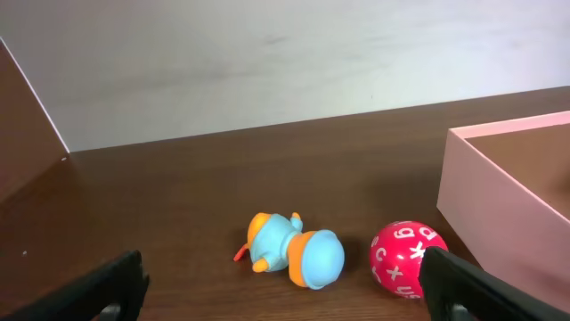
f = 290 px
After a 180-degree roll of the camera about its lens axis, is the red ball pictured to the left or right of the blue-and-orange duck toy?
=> Left.
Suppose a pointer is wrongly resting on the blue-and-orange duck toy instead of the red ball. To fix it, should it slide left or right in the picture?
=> Right.
